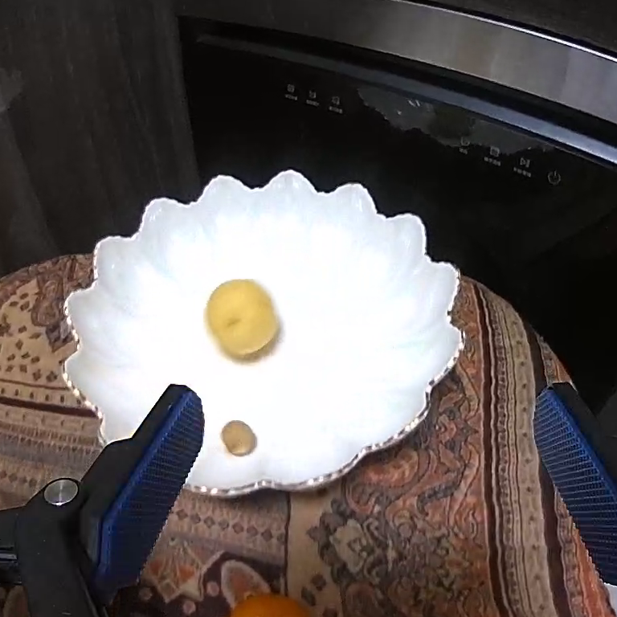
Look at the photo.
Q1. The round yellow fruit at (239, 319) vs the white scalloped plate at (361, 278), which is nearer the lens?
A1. The round yellow fruit.

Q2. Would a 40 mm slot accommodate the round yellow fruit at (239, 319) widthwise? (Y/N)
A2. N

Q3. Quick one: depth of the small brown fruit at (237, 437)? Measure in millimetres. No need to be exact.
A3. 290 mm or so.

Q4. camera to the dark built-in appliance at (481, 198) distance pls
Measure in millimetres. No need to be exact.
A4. Depth: 446 mm.

